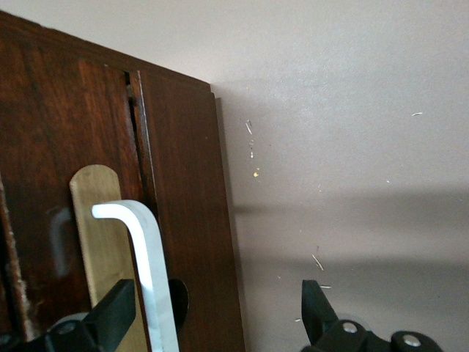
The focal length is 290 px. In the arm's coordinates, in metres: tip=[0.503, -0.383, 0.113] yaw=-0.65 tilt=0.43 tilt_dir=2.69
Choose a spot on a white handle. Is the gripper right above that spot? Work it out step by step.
White handle: pixel (133, 213)
Spot straight below the gripper: (277, 224)
Error right in the picture ≈ -0.030 m
Error up in the picture ≈ 0.050 m
Picture right, in the arm's axes = (cos(yaw), sin(yaw)) = (cos(-0.65), sin(-0.65)) = (0.796, -0.605)
Picture up, in the arm's axes = (-sin(yaw), cos(yaw)) = (0.605, 0.796)
Move = error right × picture right + error up × picture up = -0.030 × (0.796, -0.605) + 0.050 × (0.605, 0.796) = (0.006, 0.058) m
Target = tip + move = (0.503, -0.383) + (0.006, 0.058) = (0.509, -0.325) m
Distance to move = √(0.006² + 0.058²) = 0.058 m
Lined up (within 0.02 m)? 0.058 ≥ 0.02, so no
